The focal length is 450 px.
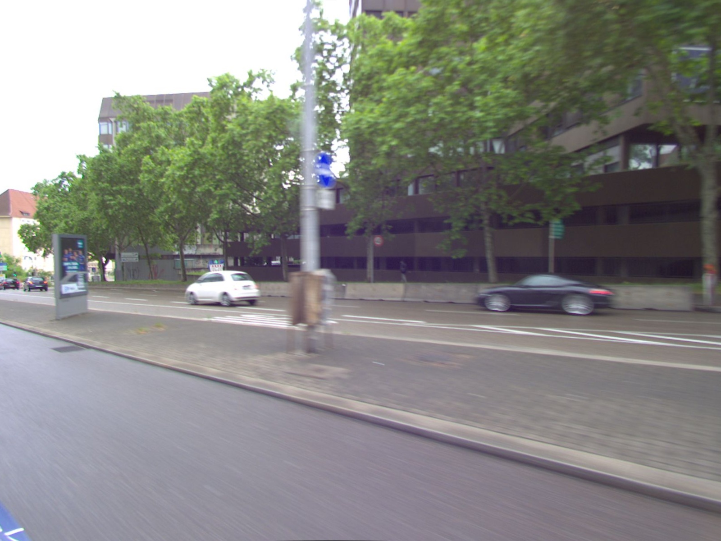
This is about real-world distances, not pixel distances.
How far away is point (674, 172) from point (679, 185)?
1.98 feet

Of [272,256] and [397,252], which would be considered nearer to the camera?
[397,252]

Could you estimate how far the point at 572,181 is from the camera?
22020 mm

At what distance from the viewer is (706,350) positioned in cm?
770

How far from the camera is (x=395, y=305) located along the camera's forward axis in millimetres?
18862

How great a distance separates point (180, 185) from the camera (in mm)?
27361

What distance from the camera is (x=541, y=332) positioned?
1025 cm

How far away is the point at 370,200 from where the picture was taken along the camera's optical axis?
79.7 feet

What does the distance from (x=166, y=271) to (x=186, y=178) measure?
33998 millimetres

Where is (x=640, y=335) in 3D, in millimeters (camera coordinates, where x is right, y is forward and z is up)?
(5698, 9553, -1289)

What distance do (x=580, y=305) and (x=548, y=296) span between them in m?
0.91

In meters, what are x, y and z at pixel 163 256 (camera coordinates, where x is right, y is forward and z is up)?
(-25.88, 57.67, 1.80)

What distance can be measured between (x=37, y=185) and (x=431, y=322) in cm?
6747

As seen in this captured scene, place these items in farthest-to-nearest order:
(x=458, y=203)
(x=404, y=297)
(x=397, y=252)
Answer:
(x=397, y=252) → (x=458, y=203) → (x=404, y=297)

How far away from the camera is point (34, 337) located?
10.8 metres

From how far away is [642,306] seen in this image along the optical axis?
1329 centimetres

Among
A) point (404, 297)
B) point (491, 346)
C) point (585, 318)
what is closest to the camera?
point (491, 346)

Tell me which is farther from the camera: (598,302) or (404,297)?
(404,297)

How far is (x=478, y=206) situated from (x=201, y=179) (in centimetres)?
1753

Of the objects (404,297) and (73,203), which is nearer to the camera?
(404,297)

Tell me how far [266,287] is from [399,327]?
8693mm

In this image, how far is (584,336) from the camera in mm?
9546

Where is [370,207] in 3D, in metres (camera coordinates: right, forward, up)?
(0.58, 26.93, 3.64)
